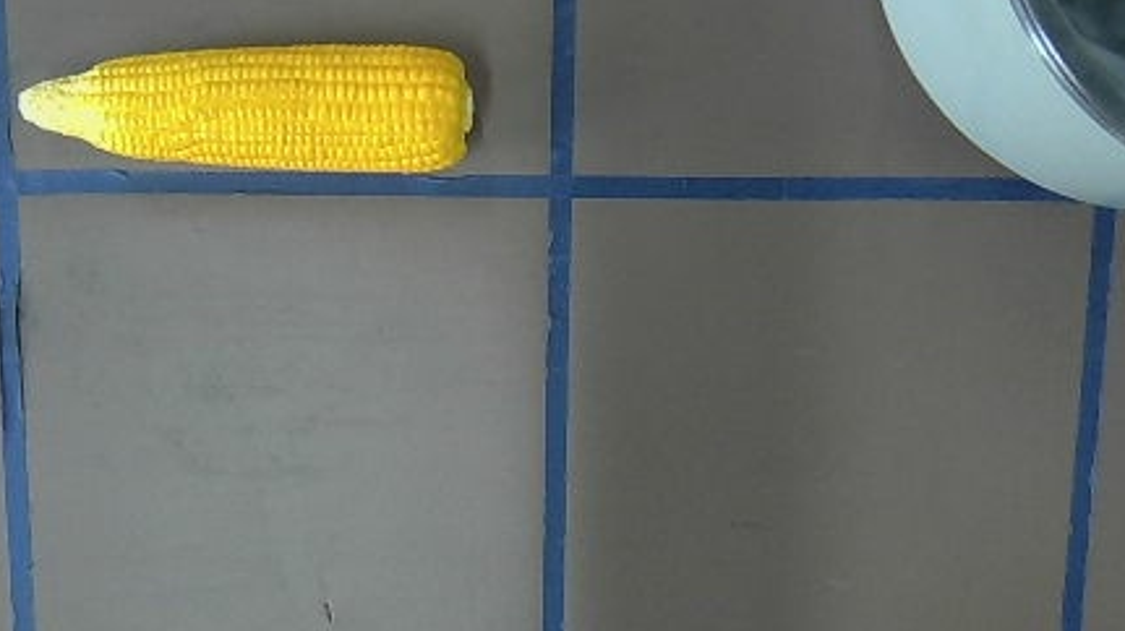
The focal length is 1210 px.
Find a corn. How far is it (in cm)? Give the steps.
Location: (309, 105)
Edge pixels: (19, 108), (471, 108)
Size in the image = 471 − 19 = 452 px
Actual size ≈ 18.5 cm
Depth = focal length × actual size ÷ size in the image = 1210 × 18.5 ÷ 452 = 49.5 cm
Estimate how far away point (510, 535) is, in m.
0.546
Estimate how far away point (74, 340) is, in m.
0.531
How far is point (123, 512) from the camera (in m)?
0.542
